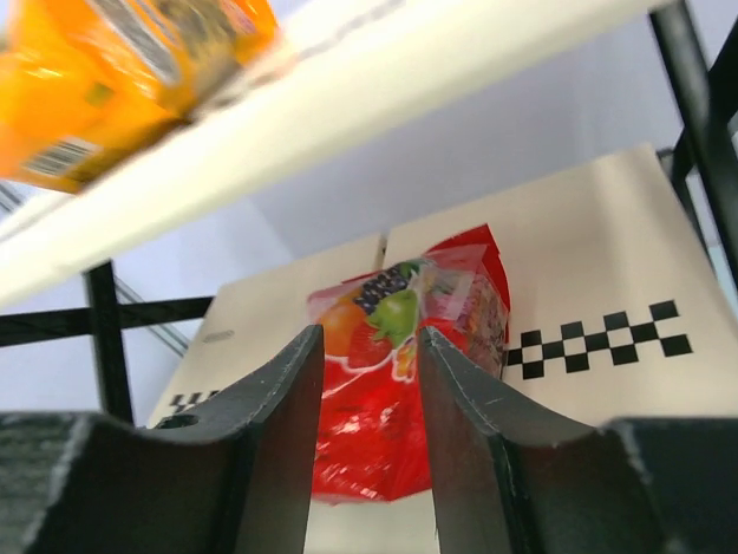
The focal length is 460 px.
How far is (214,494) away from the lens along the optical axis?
54 mm

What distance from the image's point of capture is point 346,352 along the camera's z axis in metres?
0.25

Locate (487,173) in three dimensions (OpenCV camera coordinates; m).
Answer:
(0.138, -0.121, 0.536)

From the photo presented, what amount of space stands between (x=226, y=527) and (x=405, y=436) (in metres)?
0.15

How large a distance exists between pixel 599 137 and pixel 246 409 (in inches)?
19.76

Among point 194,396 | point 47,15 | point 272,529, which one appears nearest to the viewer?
point 272,529

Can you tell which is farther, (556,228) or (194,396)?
(194,396)

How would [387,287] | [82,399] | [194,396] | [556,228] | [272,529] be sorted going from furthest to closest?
[82,399]
[194,396]
[556,228]
[387,287]
[272,529]

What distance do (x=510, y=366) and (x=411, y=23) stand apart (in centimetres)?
21.0

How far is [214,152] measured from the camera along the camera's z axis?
142mm

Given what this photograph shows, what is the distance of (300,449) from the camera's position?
0.331 feet

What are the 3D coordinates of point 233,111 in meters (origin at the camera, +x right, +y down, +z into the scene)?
(-0.040, -0.049, 0.137)

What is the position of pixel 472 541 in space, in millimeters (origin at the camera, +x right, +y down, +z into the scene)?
(17, 43, 74)

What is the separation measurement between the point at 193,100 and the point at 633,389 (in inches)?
10.08

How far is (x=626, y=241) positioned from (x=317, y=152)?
0.24 m

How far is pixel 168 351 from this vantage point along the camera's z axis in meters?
0.99

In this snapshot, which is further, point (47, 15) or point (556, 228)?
point (556, 228)

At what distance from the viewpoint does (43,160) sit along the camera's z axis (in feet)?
0.70

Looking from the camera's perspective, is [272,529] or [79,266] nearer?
[272,529]

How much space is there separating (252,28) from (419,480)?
0.26 meters

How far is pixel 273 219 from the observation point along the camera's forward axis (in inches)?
26.40

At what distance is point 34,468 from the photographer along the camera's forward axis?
3.2cm

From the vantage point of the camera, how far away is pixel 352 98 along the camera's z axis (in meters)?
0.12
